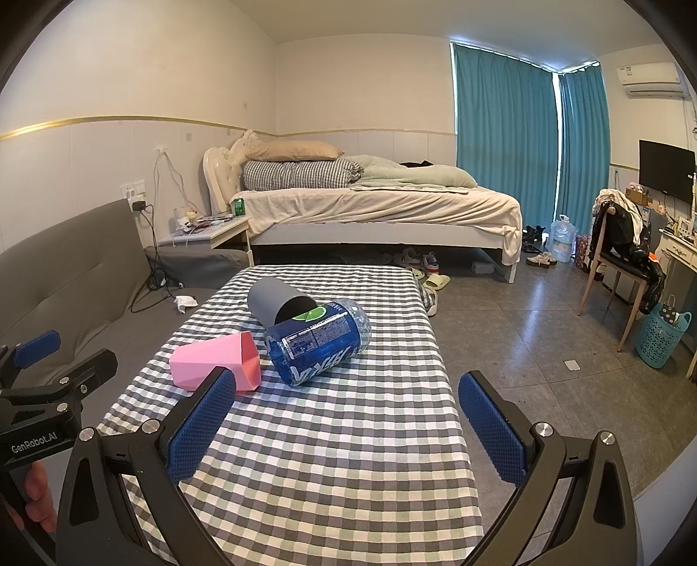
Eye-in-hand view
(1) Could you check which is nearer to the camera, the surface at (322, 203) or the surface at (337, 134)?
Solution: the surface at (322, 203)
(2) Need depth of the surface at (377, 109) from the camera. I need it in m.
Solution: ~2.50 metres
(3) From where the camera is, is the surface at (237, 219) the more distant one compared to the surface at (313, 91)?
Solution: no
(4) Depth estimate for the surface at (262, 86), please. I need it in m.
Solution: ~2.11 metres
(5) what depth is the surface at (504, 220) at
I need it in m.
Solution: ~1.46 metres
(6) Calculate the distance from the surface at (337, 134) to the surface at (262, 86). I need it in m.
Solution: ~1.03 metres
